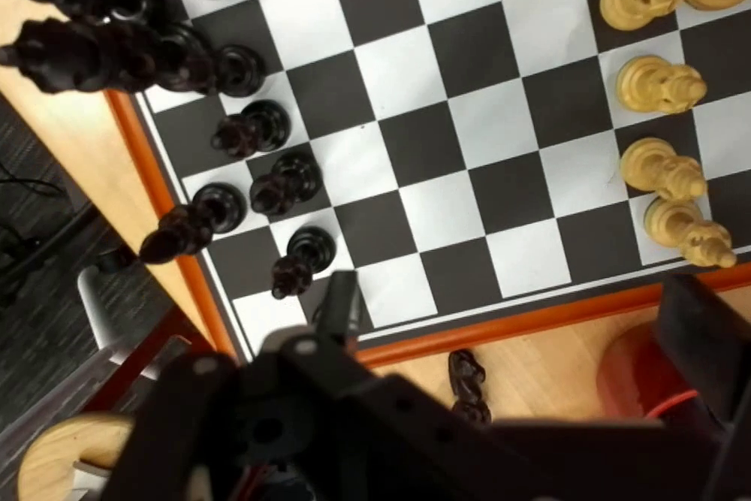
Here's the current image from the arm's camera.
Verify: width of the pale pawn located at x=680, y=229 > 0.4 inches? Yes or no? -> yes
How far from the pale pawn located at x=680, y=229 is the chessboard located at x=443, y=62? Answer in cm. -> That's roughly 14.8 centimeters.
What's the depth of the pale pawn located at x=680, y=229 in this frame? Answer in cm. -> Approximately 28.0 centimeters.
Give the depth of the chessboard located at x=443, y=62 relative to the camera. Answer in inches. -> Its depth is about 11.3 inches.
